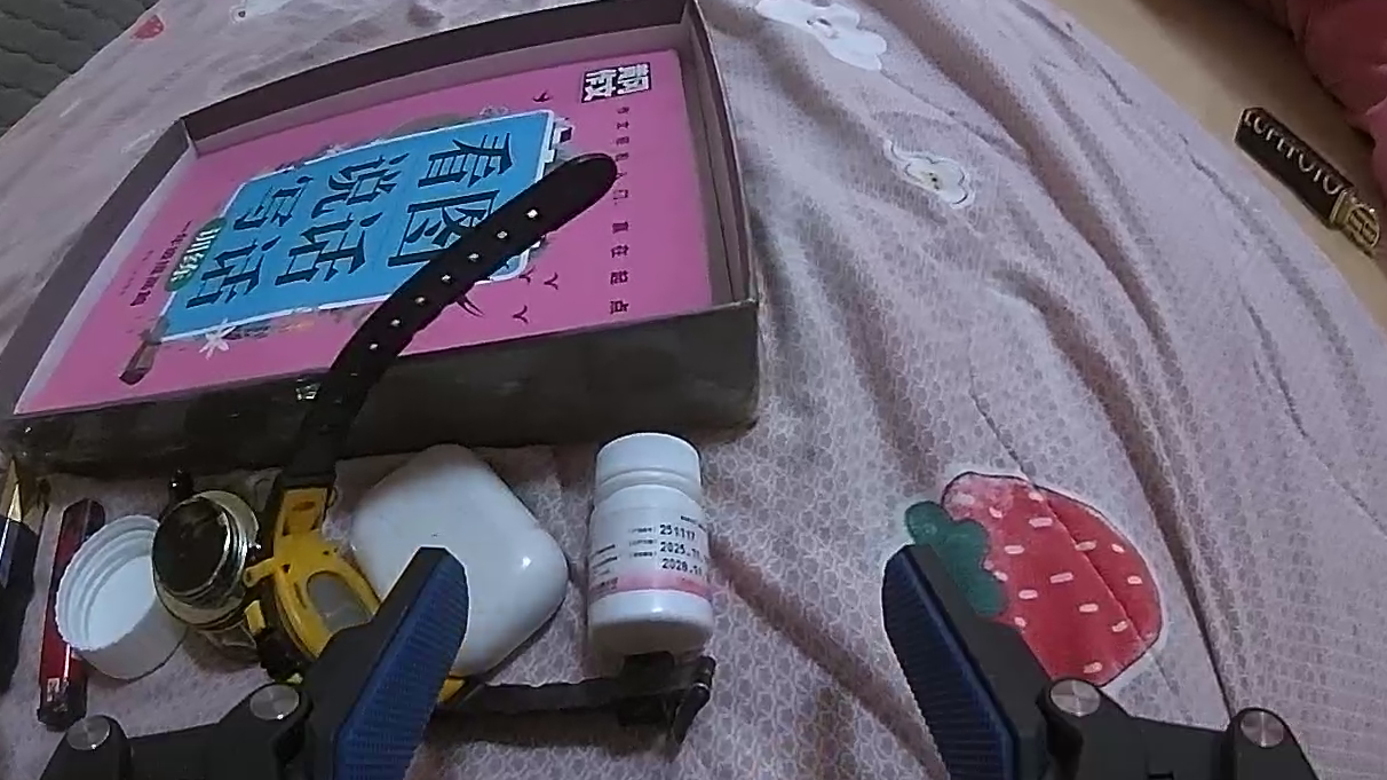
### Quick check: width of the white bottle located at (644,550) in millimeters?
~26 mm

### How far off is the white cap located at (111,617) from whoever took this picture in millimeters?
~150 mm

